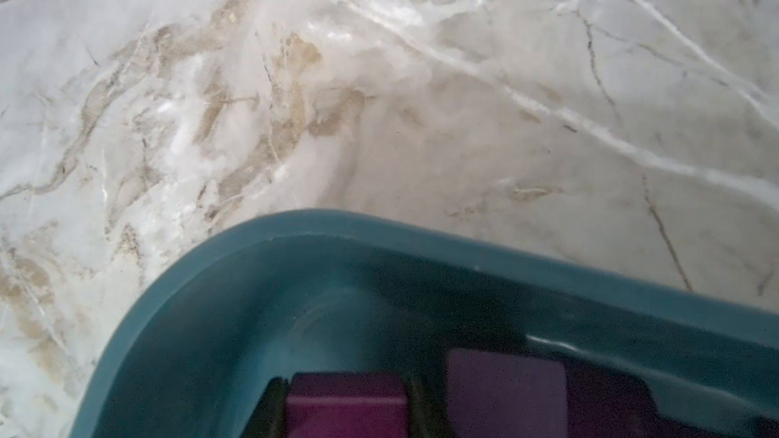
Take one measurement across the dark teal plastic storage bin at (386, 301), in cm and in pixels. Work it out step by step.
Real size ≈ 12.9 cm
Opposite edges: (92, 377), (771, 314)
Size in the image = √((771 − 92)² + (377 − 314)²) = 682 px
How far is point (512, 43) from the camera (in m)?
0.148
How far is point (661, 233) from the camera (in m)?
0.127
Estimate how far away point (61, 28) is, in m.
0.184
